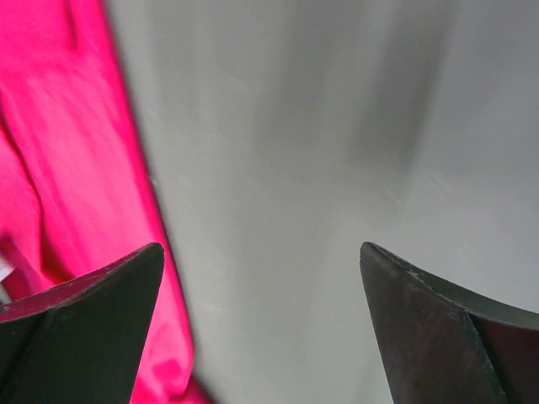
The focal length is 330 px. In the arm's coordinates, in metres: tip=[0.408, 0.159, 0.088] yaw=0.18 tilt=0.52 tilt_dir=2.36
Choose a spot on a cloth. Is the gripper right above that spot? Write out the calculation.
Cloth: at (79, 208)
Spot straight below the gripper: (296, 191)
Gap right in the image ≈ -0.188 m
Gap up in the image ≈ -0.044 m
Image right, in the arm's axes = (cos(yaw), sin(yaw)) = (cos(0.18), sin(0.18)) = (0.984, 0.179)
Image up, in the arm's axes = (-sin(yaw), cos(yaw)) = (-0.179, 0.984)
Move = gap right * image right + gap up * image up = -0.188 * (0.984, 0.179) + (-0.044) * (-0.179, 0.984) = (-0.177, -0.077) m
New position = tip + move = (0.408, 0.159) + (-0.177, -0.077) = (0.231, 0.082) m
Length of the move = sqrt((-0.177)^2 + (-0.077)^2) = 0.193 m
Lined up (within 0.02 m)? 0.193 >= 0.02, so no
